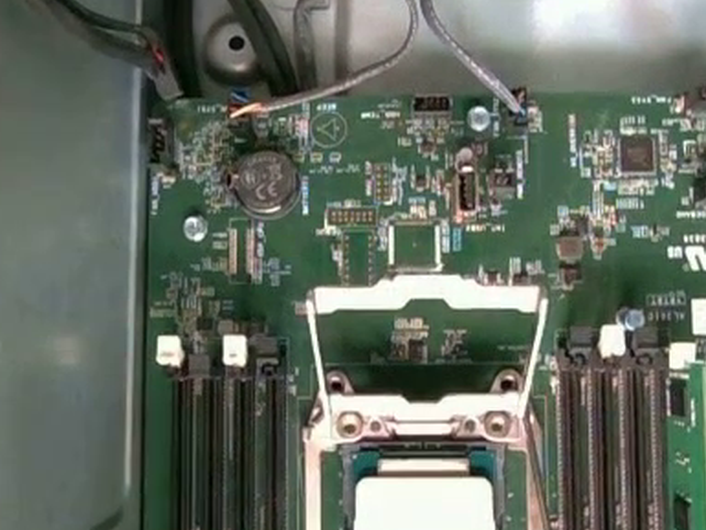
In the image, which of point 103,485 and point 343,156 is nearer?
point 103,485

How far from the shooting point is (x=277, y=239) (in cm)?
24.2

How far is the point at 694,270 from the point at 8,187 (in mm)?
201

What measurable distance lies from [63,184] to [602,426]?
6.81 inches

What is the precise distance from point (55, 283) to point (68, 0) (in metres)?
0.069

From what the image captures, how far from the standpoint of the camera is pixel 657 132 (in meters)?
0.237

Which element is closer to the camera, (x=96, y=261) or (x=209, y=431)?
(x=96, y=261)

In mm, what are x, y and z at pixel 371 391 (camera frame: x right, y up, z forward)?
(6, -41, 235)

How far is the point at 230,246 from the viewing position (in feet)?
0.798

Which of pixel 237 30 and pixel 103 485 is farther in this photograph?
pixel 237 30

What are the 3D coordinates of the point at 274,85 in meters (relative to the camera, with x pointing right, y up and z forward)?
(-0.027, 0.063, 0.256)

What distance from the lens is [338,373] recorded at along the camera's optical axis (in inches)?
9.25

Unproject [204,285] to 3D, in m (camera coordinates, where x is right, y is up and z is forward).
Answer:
(-0.049, -0.007, 0.242)

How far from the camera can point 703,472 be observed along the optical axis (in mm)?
196

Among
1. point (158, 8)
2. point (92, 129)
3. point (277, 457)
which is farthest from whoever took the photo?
point (158, 8)

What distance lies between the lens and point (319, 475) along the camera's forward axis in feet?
0.760

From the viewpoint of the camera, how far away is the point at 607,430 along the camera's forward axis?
0.735 feet

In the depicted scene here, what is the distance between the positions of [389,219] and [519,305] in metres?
0.068

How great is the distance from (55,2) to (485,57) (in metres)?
0.147

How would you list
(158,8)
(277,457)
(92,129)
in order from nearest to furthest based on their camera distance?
(92,129), (277,457), (158,8)

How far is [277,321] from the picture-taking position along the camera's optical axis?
0.786 feet

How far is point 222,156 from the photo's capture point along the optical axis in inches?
9.69

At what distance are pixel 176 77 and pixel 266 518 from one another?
0.146 metres
